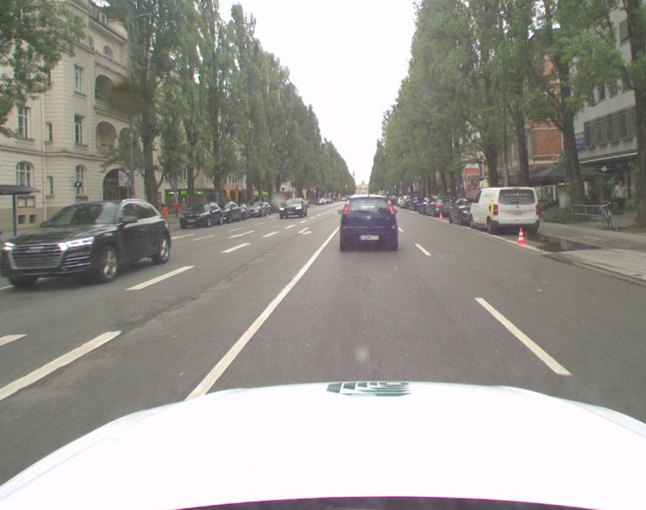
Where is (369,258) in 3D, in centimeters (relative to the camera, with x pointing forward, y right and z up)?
(1298, 124, -6)

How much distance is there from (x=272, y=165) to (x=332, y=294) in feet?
239

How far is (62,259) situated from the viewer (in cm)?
1014

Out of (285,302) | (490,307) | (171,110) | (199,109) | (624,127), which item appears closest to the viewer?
(490,307)

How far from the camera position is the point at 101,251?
10.3 meters

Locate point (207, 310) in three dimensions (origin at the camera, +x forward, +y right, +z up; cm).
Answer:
(709, -153, -71)

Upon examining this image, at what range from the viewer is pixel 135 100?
3979 cm

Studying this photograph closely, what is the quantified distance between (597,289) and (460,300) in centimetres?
242

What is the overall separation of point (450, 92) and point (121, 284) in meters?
36.7

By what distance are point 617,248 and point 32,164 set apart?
124 ft

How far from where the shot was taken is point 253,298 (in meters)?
7.82

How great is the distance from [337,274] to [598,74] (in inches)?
487

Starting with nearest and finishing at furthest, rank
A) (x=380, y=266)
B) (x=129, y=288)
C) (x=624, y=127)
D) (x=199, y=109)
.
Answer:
(x=129, y=288) < (x=380, y=266) < (x=624, y=127) < (x=199, y=109)

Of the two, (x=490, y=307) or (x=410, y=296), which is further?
(x=410, y=296)

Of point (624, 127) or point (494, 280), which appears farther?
point (624, 127)

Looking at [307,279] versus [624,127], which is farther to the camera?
[624,127]

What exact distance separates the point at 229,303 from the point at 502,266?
6.02 meters

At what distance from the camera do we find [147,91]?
125 ft

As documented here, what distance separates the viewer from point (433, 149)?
59033 mm

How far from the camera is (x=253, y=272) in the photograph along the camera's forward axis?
1047cm

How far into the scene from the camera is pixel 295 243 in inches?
670

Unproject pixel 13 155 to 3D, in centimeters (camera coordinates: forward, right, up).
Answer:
(3506, -2066, 674)

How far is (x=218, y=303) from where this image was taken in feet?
24.7
